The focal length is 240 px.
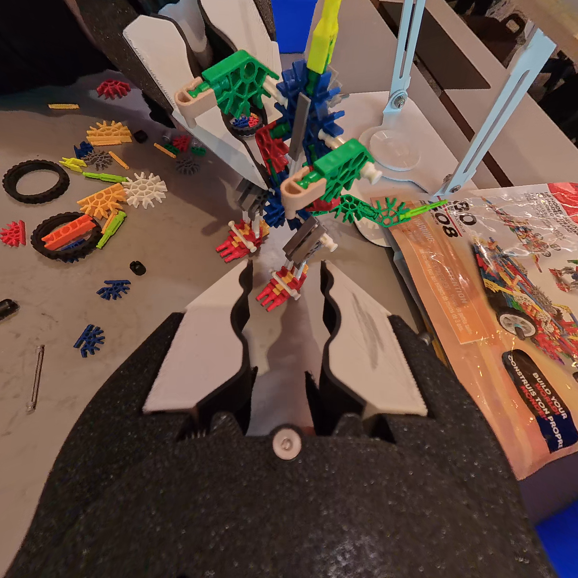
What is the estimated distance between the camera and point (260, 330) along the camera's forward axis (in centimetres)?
19.2

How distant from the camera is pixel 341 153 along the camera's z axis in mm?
96

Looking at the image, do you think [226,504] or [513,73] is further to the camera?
[513,73]

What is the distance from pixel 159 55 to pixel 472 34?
62.3 cm

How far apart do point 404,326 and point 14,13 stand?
1.153ft

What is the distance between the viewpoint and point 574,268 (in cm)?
24.8

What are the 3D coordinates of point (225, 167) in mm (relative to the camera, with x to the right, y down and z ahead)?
(-65, -125, 250)

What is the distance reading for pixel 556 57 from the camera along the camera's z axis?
1658 millimetres

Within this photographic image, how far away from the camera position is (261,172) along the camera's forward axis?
0.148m

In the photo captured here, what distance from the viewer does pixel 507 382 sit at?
0.183 metres

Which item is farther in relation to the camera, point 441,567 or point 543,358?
point 543,358

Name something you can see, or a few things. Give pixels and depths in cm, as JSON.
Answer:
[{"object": "printed toy bag", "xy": [500, 281], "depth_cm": 23.3}]

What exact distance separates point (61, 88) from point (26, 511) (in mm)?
377

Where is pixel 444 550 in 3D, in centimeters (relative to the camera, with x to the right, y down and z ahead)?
(2.5, 4.2, 3.9)

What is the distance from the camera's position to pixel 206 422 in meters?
0.065

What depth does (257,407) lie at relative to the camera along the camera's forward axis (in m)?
0.171

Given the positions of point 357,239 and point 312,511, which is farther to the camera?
point 357,239

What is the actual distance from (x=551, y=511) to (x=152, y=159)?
434 millimetres
